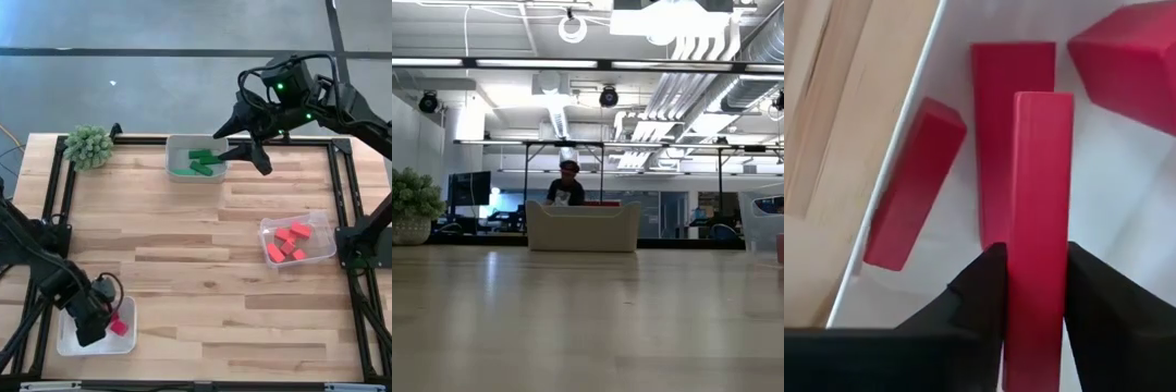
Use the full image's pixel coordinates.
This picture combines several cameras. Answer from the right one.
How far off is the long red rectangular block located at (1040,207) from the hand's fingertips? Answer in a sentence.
From the fingertips, the distance to the long red rectangular block located at (1040,207) comes to 33 mm.
